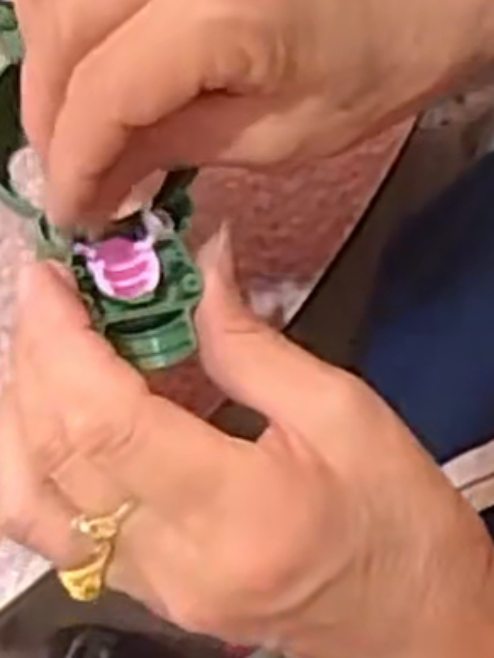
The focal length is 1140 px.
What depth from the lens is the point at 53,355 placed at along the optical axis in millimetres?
244

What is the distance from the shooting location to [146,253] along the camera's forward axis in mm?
299

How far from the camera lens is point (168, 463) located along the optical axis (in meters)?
0.240

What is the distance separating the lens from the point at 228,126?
27.1cm

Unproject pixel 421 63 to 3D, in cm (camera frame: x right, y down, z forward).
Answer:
(4.1, -6.2, 26.3)

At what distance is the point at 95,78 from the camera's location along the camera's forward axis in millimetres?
250

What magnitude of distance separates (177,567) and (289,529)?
2.5 cm

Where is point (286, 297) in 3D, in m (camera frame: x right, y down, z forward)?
(0.012, -0.010, 0.359)

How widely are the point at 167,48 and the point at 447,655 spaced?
15.3cm

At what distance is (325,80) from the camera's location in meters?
0.256

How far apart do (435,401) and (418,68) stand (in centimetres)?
12.4

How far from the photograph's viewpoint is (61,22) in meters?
0.256

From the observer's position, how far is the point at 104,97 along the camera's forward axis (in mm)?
249

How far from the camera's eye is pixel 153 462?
0.240 m

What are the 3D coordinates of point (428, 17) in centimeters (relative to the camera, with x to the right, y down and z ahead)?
(4.2, -7.2, 26.0)
